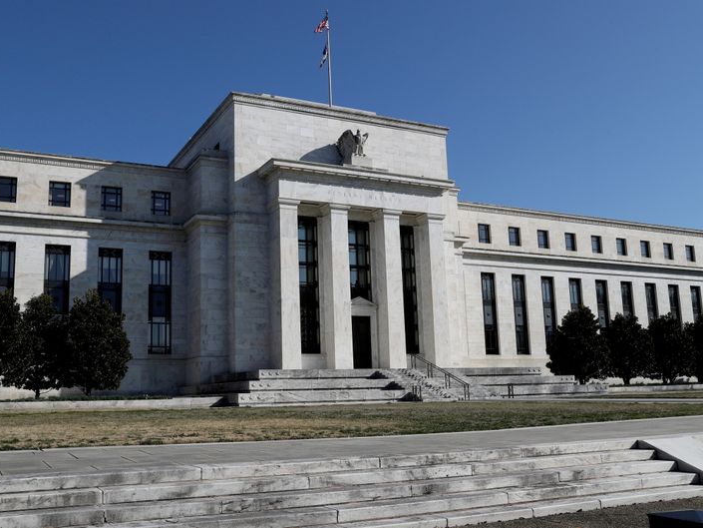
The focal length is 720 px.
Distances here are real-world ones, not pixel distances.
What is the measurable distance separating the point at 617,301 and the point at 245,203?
35325 mm

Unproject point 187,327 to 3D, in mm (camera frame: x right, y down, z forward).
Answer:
(-9913, 3866, 43367)

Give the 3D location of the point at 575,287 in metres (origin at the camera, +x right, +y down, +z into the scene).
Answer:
(18.78, 2.00, 60.26)

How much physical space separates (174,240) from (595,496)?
3720 cm

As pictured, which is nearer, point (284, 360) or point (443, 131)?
point (284, 360)

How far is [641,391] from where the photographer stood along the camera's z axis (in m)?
44.9

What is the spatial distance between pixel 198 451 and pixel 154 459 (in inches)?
52.1

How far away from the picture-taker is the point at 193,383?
136 ft

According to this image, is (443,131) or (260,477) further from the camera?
(443,131)

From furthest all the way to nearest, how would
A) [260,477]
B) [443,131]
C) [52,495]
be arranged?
[443,131] → [260,477] → [52,495]

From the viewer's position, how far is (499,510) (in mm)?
9349

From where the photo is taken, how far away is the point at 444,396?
35.1 meters

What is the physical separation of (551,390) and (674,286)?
33200mm

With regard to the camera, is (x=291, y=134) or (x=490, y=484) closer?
(x=490, y=484)

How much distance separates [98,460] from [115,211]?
115 ft

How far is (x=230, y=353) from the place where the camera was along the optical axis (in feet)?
135

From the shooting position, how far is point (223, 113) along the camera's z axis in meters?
45.0

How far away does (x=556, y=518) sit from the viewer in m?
9.32

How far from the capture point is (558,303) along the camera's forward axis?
5830 cm

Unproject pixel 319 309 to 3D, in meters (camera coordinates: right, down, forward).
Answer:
(-1.94, 2.78, 43.45)

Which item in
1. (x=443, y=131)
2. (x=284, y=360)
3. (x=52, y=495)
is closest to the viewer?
(x=52, y=495)

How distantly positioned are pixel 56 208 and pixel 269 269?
12998 millimetres

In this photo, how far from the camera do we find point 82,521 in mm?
7844
